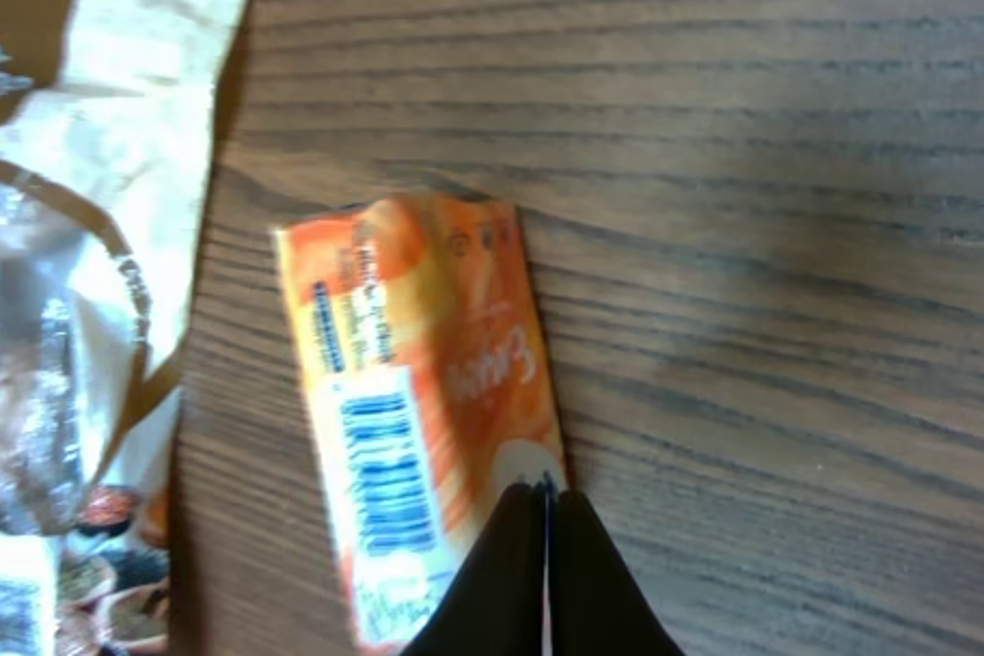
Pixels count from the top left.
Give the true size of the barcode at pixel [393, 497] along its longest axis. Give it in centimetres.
2.6 cm

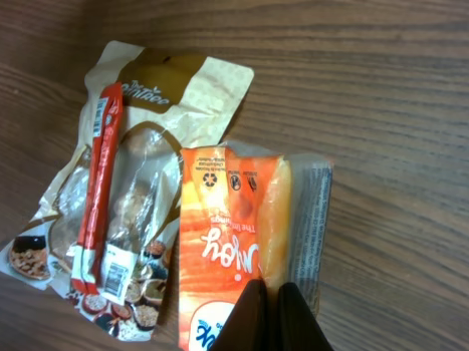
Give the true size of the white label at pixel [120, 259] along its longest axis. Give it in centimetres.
3.8 cm

